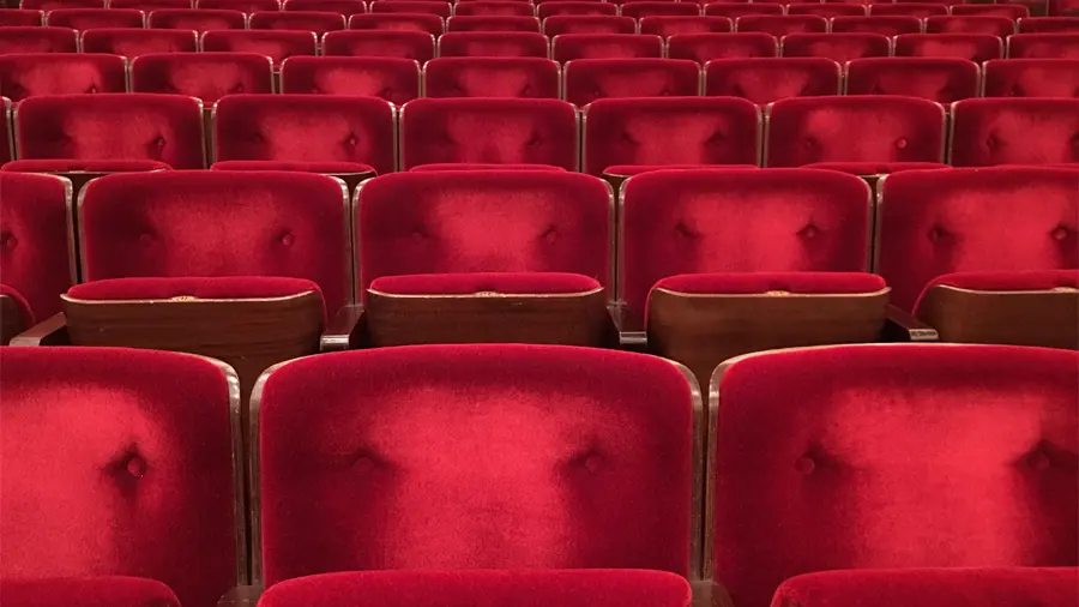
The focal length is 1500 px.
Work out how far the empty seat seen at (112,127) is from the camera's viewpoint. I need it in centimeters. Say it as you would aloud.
Four hundred thirteen centimetres
